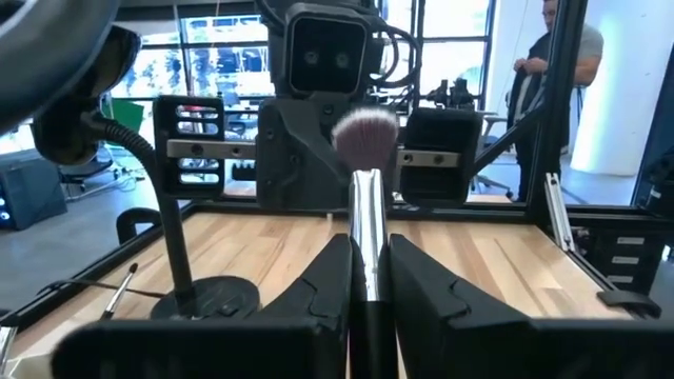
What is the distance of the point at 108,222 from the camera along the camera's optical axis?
291.6cm

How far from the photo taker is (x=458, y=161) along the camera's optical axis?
0.711 feet

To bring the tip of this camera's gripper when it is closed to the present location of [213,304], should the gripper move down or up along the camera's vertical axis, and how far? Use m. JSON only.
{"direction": "down", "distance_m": 0.113}

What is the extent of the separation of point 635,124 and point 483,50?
1599 millimetres

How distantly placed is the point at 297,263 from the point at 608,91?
12.505 feet

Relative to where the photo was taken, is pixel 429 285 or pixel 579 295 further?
pixel 579 295

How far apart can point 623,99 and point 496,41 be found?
135.1 cm

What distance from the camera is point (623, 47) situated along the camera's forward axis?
3021mm

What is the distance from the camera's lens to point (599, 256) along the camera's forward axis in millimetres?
661

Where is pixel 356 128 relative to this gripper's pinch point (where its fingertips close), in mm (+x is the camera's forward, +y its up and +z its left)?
(18, 43, 4)

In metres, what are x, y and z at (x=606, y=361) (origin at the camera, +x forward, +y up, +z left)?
(0.037, -0.018, -0.029)

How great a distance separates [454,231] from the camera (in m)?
0.657

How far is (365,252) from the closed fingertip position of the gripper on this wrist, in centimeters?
1.1

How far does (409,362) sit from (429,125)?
15.7 centimetres

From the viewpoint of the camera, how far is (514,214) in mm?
689

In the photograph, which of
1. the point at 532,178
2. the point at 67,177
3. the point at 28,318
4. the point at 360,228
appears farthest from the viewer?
the point at 67,177

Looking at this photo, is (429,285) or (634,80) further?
(634,80)

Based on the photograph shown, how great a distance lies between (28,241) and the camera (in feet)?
8.462

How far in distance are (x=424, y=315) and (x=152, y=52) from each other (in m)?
5.087

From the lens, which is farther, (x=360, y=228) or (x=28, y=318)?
(x=28, y=318)

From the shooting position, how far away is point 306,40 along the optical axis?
0.198m

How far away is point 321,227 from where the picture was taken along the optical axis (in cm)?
68.4

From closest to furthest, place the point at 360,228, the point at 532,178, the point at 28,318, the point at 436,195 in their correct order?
the point at 360,228 → the point at 436,195 → the point at 28,318 → the point at 532,178

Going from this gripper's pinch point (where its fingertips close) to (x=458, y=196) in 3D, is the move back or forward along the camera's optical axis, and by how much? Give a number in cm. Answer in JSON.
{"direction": "forward", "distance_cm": 11.3}

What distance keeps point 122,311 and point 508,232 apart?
2.110ft

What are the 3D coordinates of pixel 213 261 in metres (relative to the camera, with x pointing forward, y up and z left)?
(0.560, -0.113, 0.207)

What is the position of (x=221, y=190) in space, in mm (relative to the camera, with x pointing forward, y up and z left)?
(203, 2, 70)
